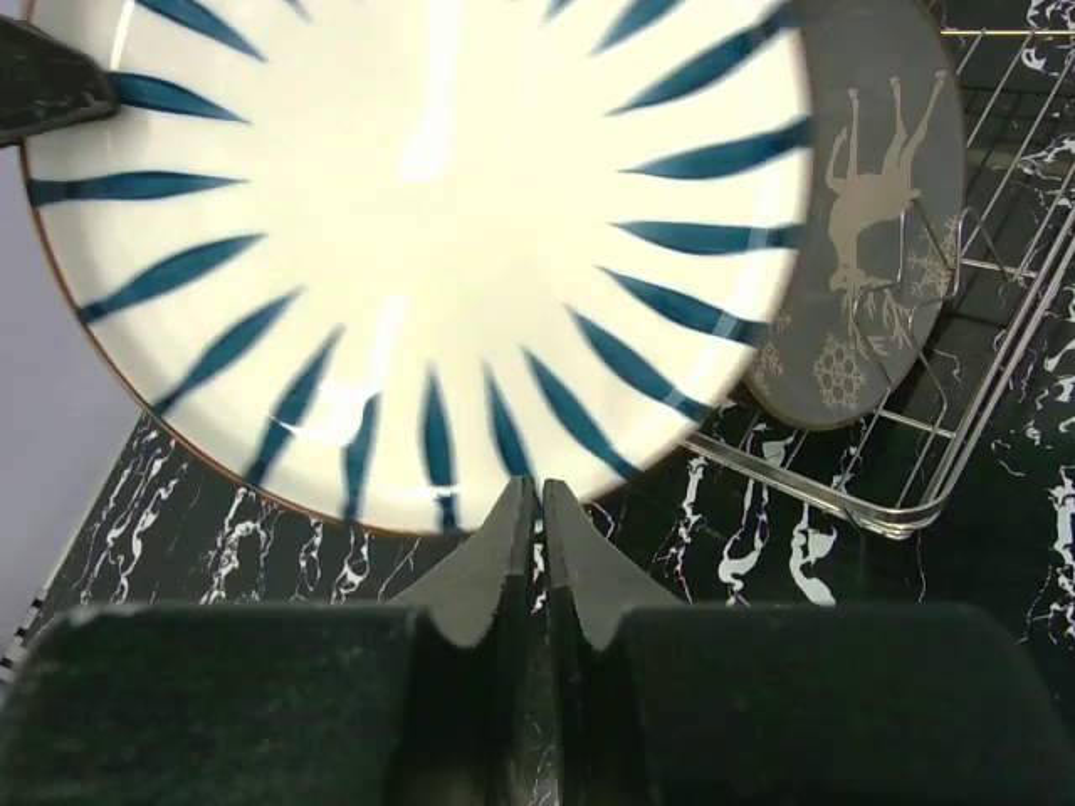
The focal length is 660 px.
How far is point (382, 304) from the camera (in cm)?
20.4
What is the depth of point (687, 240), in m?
0.184
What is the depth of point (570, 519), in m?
0.115
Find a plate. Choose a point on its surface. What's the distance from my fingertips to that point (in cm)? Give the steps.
Where the fingertips would meet: at (536, 496), depth ≈ 14.9 cm
Plate: at (409, 252), depth ≈ 20.1 cm
Forward = object depth − fingertip depth = 20.1 − 14.9 = 5.2 cm
Right of the fingertips ≈ -4.0 cm
Down from the fingertips ≈ -6.8 cm
Distance = √(forward² + right² + down²) = √(5.2² + (-4.0)² + (-6.8)²) = 9.4 cm
